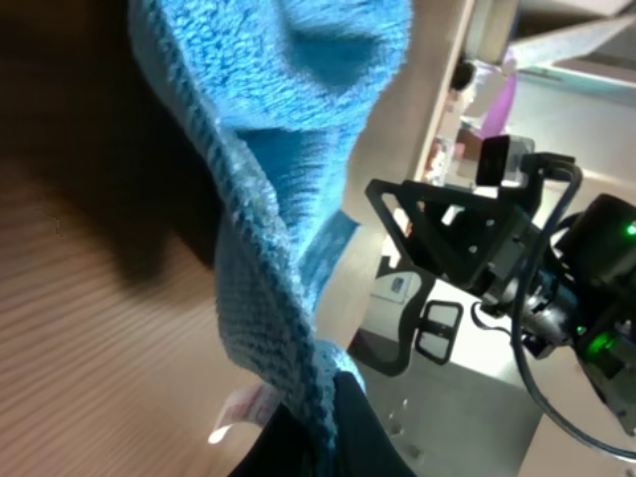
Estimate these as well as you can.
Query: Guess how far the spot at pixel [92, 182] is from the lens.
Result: Roughly 0.10 metres from the viewpoint.
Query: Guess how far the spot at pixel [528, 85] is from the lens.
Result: Roughly 2.67 metres from the viewpoint.
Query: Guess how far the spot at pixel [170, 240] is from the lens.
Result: Roughly 0.14 metres from the viewpoint.
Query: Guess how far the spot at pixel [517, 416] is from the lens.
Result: Roughly 2.92 metres from the viewpoint.
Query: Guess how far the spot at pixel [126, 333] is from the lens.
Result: Roughly 0.13 metres from the viewpoint.
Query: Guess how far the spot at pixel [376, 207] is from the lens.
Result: Roughly 0.36 metres from the viewpoint.
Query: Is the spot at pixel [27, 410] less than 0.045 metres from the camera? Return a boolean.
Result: False
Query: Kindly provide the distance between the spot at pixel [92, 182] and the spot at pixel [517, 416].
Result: That's roughly 3.39 metres.
